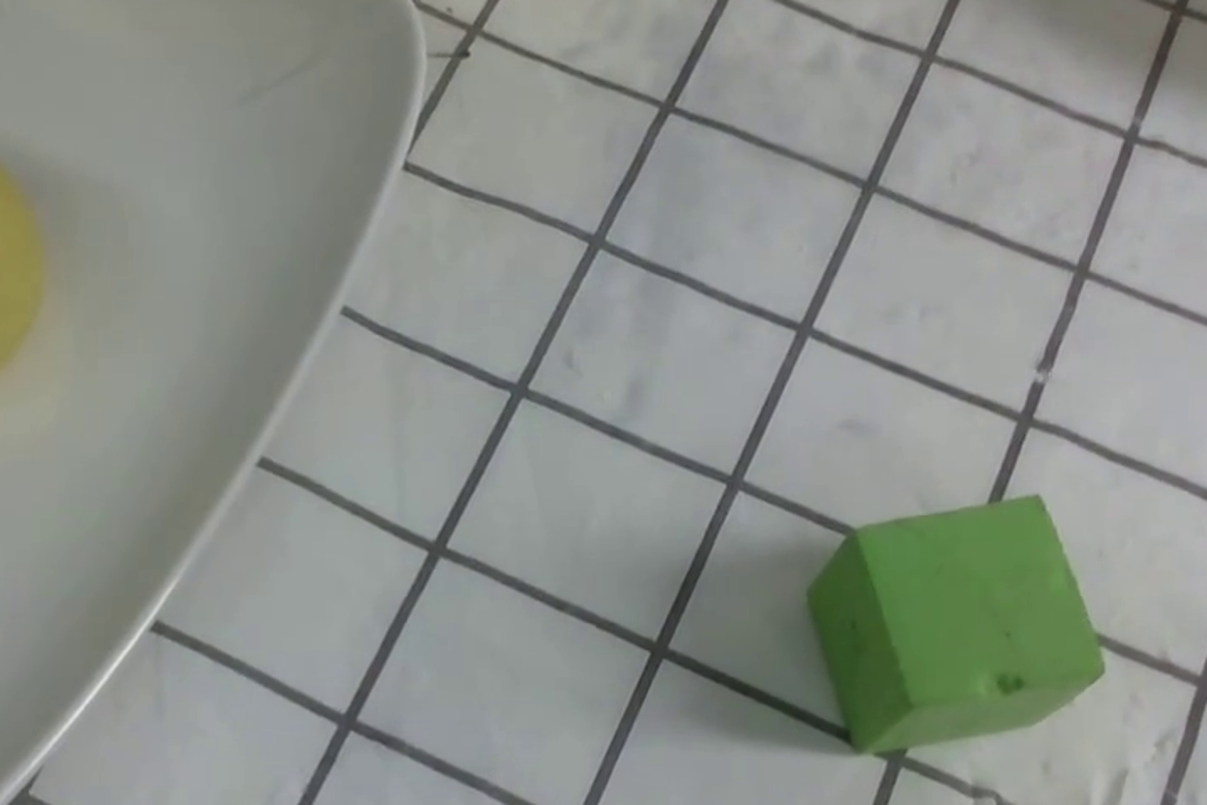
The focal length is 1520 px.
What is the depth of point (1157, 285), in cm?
32.8
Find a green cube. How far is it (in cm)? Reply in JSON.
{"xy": [948, 610], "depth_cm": 26.2}
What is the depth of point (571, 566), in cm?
30.3
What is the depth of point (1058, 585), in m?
0.263
